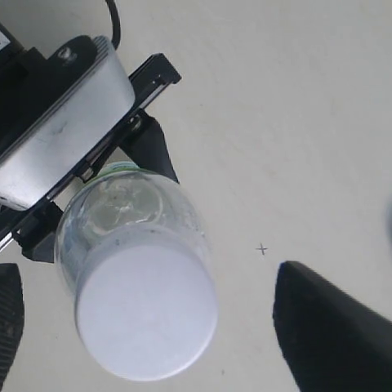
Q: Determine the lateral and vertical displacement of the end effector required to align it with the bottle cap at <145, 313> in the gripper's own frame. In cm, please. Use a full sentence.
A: For the TCP to aim directly at the bottle cap at <145, 313>, the required in-plane correction is 0.2 cm left and 0.0 cm down.
